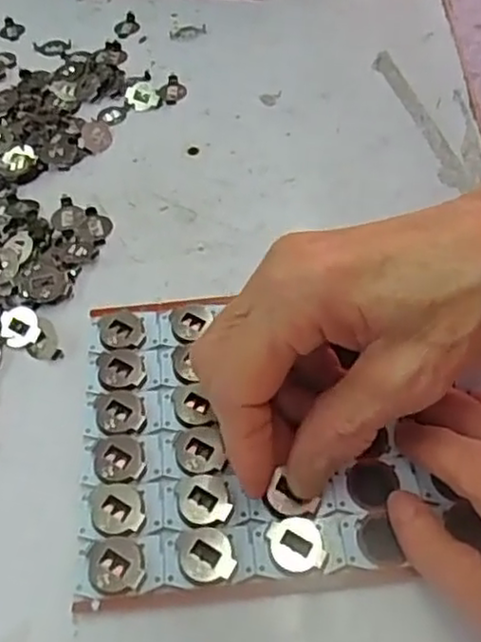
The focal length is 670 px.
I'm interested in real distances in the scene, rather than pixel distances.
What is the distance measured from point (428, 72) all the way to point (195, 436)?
248 millimetres

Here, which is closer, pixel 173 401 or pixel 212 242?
pixel 173 401

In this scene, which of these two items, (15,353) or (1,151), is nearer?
(15,353)

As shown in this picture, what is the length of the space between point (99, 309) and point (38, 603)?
112 mm

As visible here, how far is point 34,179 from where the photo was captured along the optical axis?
33.2 centimetres

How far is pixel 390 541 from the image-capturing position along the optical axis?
0.231 m

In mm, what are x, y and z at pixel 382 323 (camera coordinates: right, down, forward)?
(42, 0, 198)

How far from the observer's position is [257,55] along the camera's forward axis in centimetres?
38.3

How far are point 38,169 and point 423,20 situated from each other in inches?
9.73

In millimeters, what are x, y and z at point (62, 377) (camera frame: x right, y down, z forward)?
(-71, 22, 271)

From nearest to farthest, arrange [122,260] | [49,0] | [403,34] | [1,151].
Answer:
[122,260] < [1,151] < [403,34] < [49,0]

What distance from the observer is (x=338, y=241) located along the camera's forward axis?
0.205 m

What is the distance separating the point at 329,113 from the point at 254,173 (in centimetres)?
6.1

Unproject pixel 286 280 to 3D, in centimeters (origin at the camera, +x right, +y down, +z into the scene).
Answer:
(1.3, -1.2, 19.7)

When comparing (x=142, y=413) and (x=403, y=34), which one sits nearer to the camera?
(x=142, y=413)

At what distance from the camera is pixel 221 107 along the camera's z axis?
356 mm

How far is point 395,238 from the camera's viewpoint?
20.6cm

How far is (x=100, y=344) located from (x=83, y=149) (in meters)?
0.123

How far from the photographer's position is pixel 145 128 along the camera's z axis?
0.351m

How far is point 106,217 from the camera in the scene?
319mm

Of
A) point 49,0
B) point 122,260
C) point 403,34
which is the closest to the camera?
point 122,260

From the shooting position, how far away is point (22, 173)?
331 mm

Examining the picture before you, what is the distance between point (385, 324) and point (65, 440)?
130 millimetres
